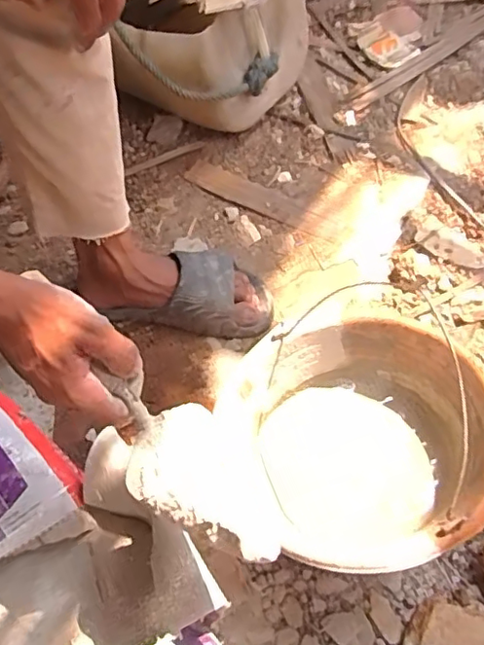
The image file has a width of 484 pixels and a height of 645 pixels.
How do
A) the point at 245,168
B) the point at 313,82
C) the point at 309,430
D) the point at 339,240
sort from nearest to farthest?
the point at 309,430 → the point at 339,240 → the point at 245,168 → the point at 313,82

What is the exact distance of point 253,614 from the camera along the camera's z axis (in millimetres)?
582

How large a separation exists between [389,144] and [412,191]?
0.369ft

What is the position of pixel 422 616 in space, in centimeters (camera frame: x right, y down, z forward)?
(17.0, 27.9, 55.6)

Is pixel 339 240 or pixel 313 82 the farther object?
pixel 313 82

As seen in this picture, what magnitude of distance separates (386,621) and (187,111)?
755mm

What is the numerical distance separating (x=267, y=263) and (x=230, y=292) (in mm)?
116

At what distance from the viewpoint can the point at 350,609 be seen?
583mm

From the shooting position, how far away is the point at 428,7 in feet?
3.789

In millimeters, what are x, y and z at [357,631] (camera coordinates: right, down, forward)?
(113, 304, 572)

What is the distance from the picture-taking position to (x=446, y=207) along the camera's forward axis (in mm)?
890

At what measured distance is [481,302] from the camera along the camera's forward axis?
0.795 metres

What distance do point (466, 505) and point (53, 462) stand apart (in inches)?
15.84

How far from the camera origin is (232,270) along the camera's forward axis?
2.558 feet

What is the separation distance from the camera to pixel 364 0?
115.8cm

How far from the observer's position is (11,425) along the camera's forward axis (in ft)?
1.973

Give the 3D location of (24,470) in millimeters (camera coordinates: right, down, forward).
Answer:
(-223, 152, 580)

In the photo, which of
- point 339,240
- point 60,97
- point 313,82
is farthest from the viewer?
point 313,82

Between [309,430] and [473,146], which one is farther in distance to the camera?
[473,146]

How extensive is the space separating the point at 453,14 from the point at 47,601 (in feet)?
3.979

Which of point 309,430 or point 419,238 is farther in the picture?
point 419,238

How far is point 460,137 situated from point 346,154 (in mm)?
192

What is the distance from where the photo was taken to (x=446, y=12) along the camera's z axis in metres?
1.143
